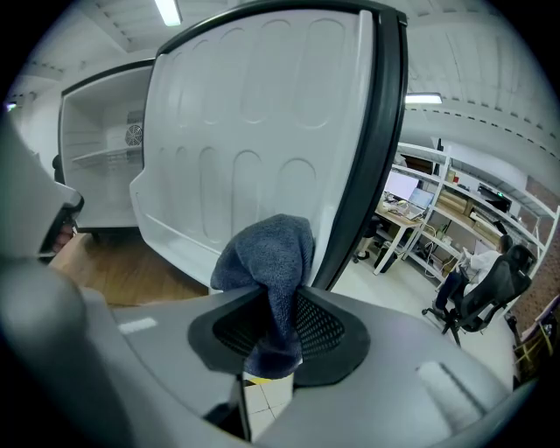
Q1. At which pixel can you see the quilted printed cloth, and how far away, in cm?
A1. no quilted printed cloth in this image

